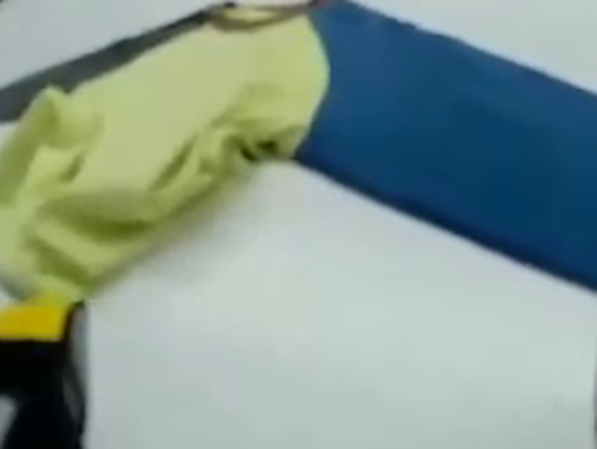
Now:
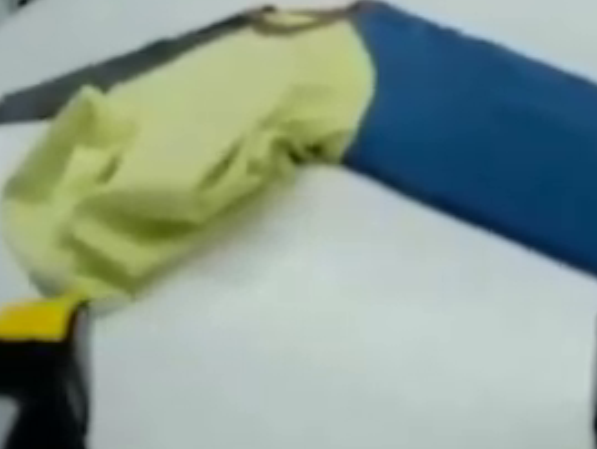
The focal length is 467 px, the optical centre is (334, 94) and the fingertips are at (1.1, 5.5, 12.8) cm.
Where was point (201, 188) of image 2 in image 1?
[155, 188]
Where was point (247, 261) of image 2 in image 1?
[199, 259]
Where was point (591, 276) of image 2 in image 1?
[547, 274]
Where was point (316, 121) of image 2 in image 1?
[267, 118]
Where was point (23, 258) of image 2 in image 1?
out of view
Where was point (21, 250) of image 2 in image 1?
out of view
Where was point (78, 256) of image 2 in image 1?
[42, 258]
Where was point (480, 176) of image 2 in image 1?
[432, 172]
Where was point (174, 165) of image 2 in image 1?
[131, 165]
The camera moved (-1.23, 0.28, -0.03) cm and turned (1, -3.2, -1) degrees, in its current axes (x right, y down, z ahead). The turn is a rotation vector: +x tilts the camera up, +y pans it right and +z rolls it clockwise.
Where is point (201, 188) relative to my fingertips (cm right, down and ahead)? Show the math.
In image 1: (155, 188)
Lens distortion: too large to triangulate
Depth ≈ 23.0 cm
Right of the camera ≈ -6.8 cm
Down from the camera ≈ 4.8 cm
From the fingertips = (right, down, depth) - fingertips = (-6.8, 4.8, 23.0) - (1.1, 5.5, 12.8) = (-7.9, -0.7, 10.2) cm
Between the fingers? no
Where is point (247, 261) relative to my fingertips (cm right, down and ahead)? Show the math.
In image 1: (199, 259)
Lens distortion: too large to triangulate
Depth ≈ 22.0 cm
Right of the camera ≈ -4.3 cm
Down from the camera ≈ 8.3 cm
From the fingertips = (right, down, depth) - fingertips = (-4.3, 8.3, 22.0) - (1.1, 5.5, 12.8) = (-5.4, 2.8, 9.2) cm
Between the fingers? no
